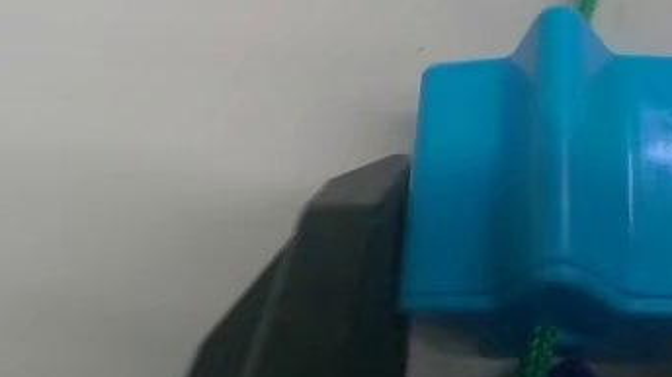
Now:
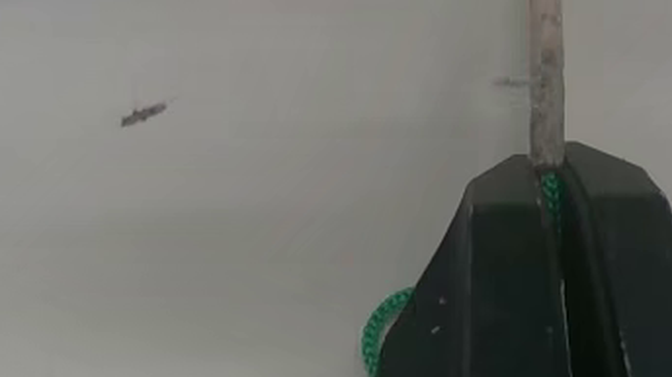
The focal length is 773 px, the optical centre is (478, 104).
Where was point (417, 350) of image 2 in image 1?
on the gripper
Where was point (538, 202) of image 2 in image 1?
on the gripper
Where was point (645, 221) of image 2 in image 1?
on the gripper
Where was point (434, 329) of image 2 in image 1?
on the gripper
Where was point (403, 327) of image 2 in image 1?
on the gripper
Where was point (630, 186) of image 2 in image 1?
on the gripper
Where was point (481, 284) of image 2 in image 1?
on the gripper
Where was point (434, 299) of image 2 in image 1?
on the gripper
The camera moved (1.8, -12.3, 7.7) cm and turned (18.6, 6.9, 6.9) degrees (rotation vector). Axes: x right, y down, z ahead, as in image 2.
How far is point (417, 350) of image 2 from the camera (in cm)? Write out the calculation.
Match in image 1: it moves with the camera, so can't triangulate
Depth ~ 6.5 cm
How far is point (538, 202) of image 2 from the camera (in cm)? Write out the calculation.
Match in image 1: it moves with the camera, so can't triangulate
Depth ~ 7.8 cm
